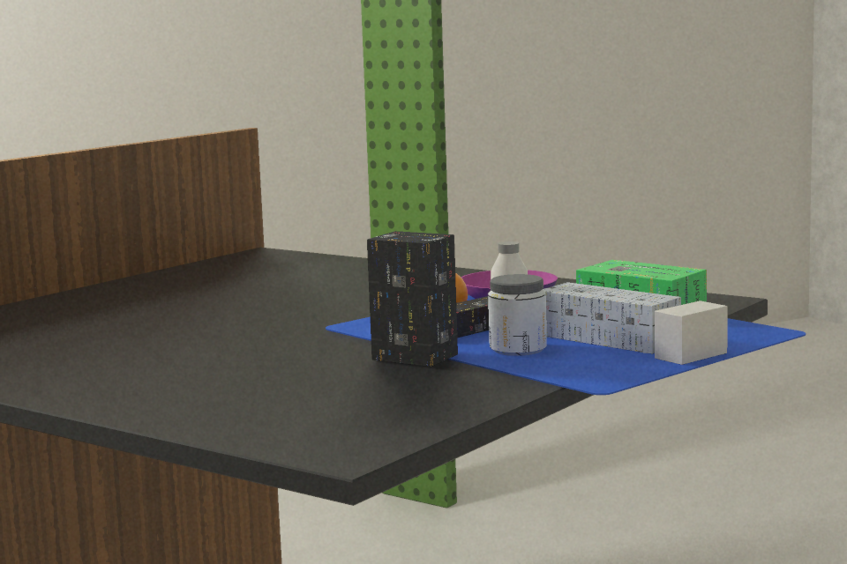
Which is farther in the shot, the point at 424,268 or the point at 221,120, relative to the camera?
the point at 221,120

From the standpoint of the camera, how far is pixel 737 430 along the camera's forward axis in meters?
4.21

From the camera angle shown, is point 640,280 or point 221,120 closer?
point 640,280

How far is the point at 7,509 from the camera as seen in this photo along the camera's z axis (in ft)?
8.12

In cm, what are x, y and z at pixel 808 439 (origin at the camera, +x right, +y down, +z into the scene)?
(109.6, 44.8, 411.0)

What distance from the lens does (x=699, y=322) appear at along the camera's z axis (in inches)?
74.32

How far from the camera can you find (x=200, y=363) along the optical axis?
1983 mm

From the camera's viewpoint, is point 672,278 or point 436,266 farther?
point 672,278

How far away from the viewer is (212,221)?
110.44 inches

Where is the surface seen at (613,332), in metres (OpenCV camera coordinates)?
(0.260, 0.069, 1.976)

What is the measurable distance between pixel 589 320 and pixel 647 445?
218.2cm

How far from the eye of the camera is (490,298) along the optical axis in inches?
77.27

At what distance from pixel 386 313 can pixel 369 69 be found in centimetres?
171.9

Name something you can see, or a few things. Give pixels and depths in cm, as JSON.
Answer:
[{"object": "jar", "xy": [517, 315], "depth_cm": 193.9}]

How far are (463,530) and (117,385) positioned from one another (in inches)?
69.14

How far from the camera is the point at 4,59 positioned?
3941 mm

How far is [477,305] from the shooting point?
6.915 feet

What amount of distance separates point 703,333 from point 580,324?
190mm
